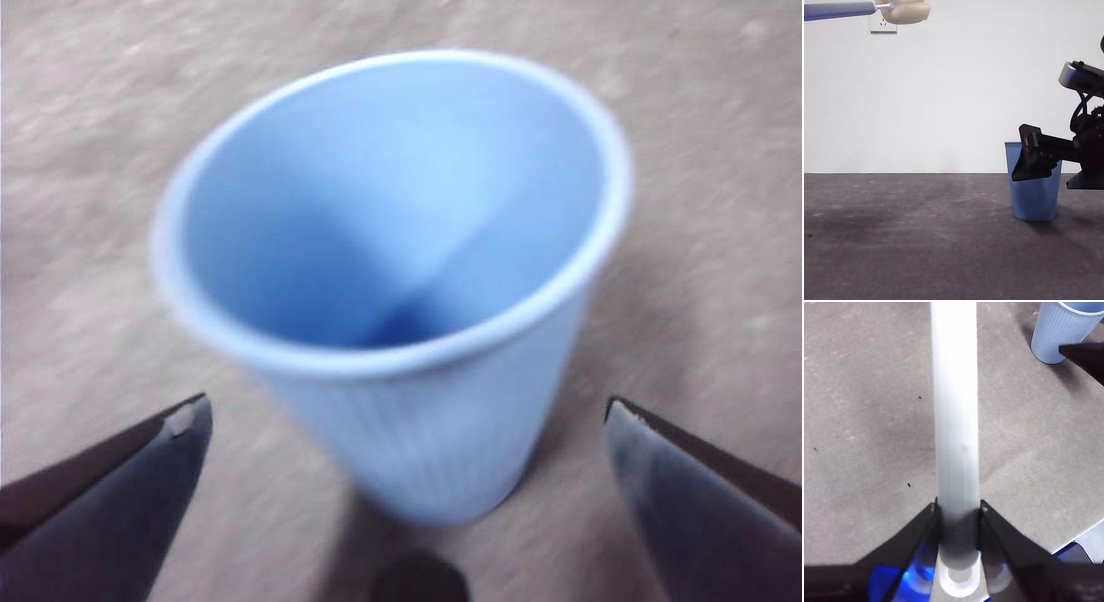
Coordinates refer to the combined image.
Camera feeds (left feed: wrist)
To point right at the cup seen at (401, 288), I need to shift 0.1 in to the left and 0.5 in up.
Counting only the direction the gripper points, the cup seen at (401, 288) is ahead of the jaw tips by 1.9 in.
